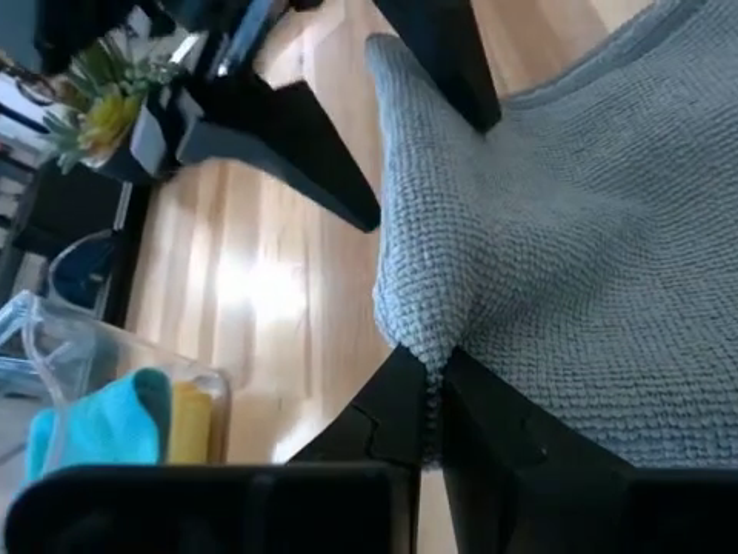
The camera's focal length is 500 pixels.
### Measure how much further back pixel [280, 370] is relative to pixel [531, 108].
(A) 4.3 cm
(B) 2.6 cm
(C) 7.2 cm
C

### What is the depth value of pixel [492, 513]?
(A) 6.4 cm
(B) 2.9 cm
A

### Does pixel [286, 433] lie beyond 10 cm of the camera?
(A) Yes
(B) No
A

### Tell me: pixel [592, 237] or pixel [99, 450], which is nearer the camera?
(A) pixel [99, 450]
(B) pixel [592, 237]
B

### Please report the distance between the lens and pixel [489, 287].
(A) 11.1 cm
(B) 22.0 cm
A

